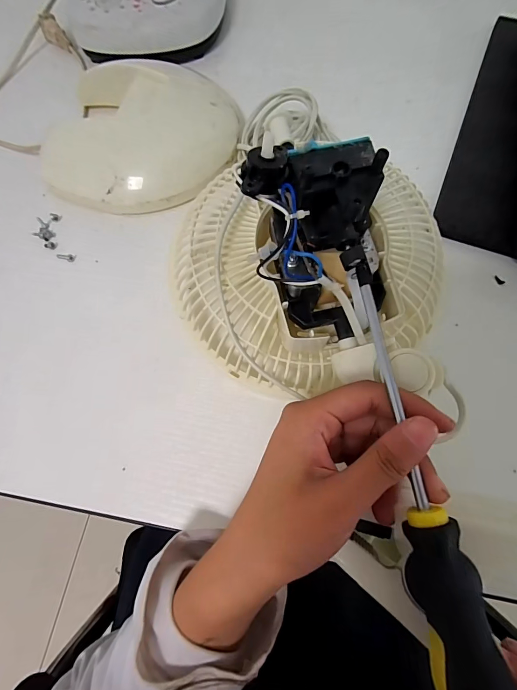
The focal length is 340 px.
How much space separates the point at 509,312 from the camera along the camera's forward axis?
0.291 metres

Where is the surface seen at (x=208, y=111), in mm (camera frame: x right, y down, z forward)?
(-47, -222, 325)

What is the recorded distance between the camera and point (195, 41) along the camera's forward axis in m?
0.397

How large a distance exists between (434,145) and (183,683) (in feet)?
1.532

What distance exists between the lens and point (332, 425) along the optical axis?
16.8cm

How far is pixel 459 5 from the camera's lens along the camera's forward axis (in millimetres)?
441

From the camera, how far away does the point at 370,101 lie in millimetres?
380

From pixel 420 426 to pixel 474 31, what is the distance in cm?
52.2

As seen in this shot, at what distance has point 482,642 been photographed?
13.6cm

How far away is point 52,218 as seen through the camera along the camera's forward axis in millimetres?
334

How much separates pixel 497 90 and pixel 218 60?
320mm

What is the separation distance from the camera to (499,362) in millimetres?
284

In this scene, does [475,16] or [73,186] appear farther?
[475,16]

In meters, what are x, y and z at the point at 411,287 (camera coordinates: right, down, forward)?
(0.105, -0.039, 0.235)

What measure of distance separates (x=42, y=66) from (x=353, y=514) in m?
0.577

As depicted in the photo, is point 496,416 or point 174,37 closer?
point 496,416

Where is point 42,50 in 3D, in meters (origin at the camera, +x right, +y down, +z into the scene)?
(-0.270, -0.368, 0.427)

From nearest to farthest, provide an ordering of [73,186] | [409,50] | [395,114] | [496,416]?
[496,416], [73,186], [395,114], [409,50]

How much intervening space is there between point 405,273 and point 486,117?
0.863ft

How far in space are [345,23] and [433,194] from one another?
11.97 inches

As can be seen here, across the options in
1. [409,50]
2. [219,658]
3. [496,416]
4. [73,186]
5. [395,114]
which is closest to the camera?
[219,658]

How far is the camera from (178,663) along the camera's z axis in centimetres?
17.2

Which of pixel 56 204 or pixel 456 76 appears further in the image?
pixel 456 76
